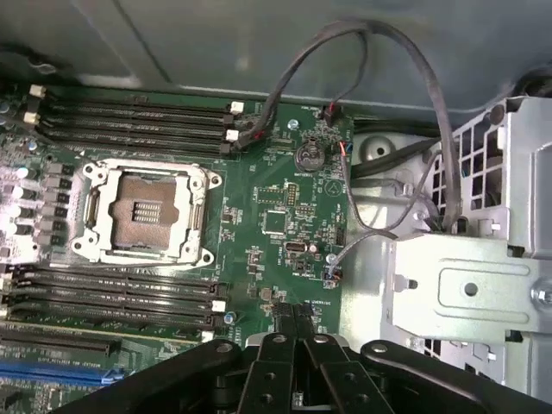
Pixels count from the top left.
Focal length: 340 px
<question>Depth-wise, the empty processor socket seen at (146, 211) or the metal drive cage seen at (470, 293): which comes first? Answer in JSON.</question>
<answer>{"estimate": "metal drive cage"}</answer>
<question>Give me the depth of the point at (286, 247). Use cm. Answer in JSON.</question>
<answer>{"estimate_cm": 22.7}</answer>
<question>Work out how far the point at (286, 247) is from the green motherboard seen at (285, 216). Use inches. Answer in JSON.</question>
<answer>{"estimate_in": 1.0}</answer>
